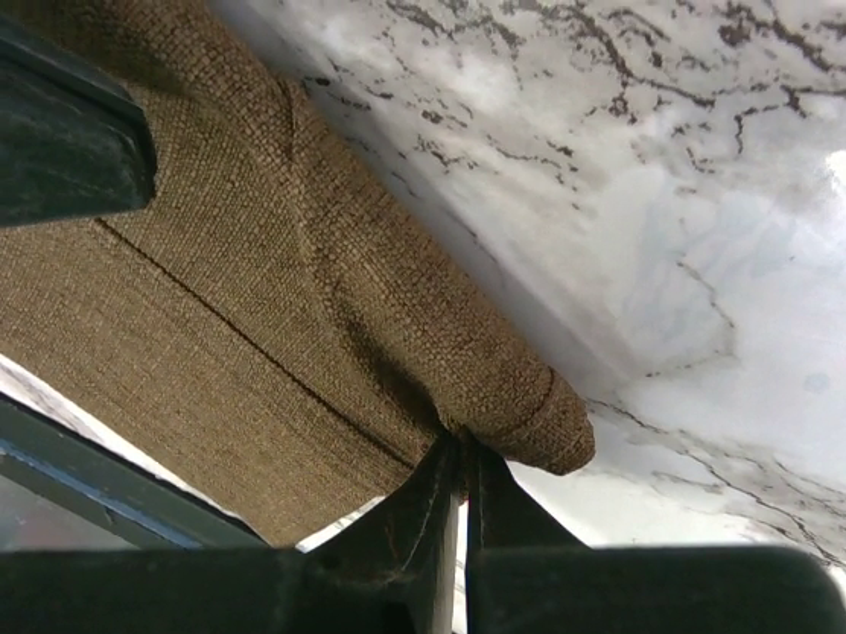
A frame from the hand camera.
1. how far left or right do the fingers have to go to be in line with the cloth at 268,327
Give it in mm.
Close to 45 mm left.
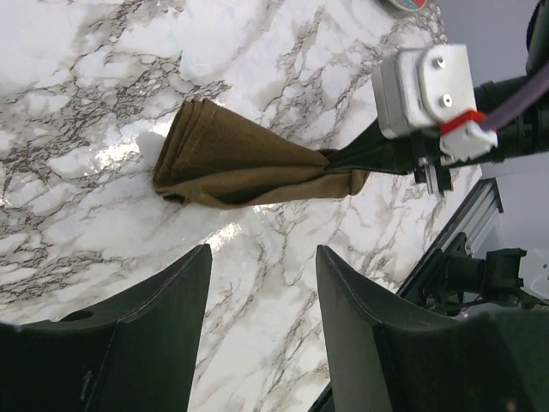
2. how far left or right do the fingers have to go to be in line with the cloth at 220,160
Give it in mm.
Close to 44 mm left.
